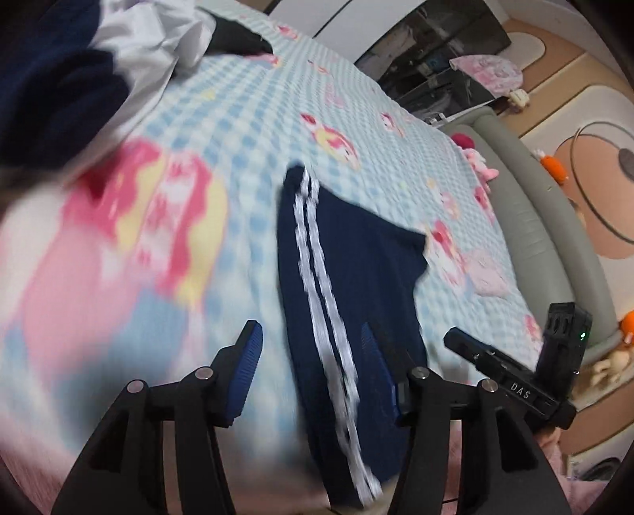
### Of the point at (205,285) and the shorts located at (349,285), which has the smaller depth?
That would be the point at (205,285).

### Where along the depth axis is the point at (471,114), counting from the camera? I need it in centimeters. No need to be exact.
114 cm from the camera.

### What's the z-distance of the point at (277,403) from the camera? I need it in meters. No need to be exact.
Roughly 0.13 m.

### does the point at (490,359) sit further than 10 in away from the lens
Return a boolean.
False

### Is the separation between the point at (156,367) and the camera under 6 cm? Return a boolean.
False

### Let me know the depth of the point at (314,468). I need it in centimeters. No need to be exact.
The camera is 12 cm from the point at (314,468).

